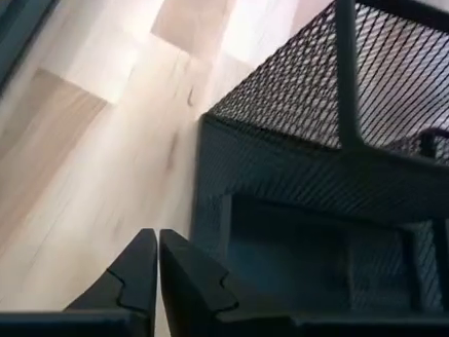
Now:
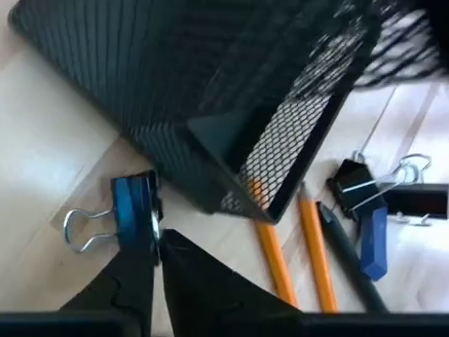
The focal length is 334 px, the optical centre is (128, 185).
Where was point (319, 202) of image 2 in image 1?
out of view
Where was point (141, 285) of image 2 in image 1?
on the gripper
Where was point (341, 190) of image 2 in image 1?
out of view
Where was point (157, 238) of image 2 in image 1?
on the gripper
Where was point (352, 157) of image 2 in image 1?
out of view
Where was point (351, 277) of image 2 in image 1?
out of view
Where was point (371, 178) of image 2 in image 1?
out of view
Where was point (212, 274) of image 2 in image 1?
on the gripper
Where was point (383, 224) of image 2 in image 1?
out of view
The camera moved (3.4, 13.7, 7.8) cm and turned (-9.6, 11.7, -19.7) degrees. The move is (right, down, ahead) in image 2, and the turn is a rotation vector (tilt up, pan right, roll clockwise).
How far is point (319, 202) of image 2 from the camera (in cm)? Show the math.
Same point in image 1: out of view, so can't triangulate
Estimated depth ≈ 18.2 cm
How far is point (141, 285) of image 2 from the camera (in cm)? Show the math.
Same point in image 1: it moves with the camera, so can't triangulate
Estimated depth ≈ 6.8 cm
